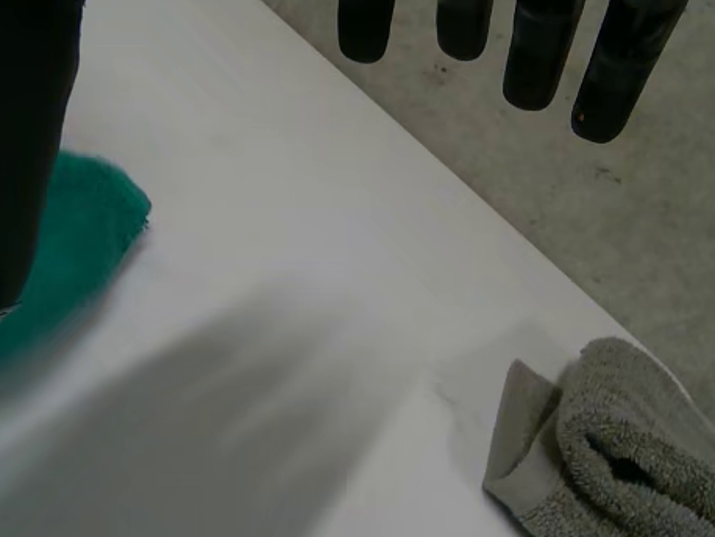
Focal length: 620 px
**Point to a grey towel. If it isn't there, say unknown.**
673,517

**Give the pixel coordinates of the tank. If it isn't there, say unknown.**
unknown

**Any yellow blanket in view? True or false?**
false

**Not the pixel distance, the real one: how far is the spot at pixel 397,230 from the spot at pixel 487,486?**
22.6 cm

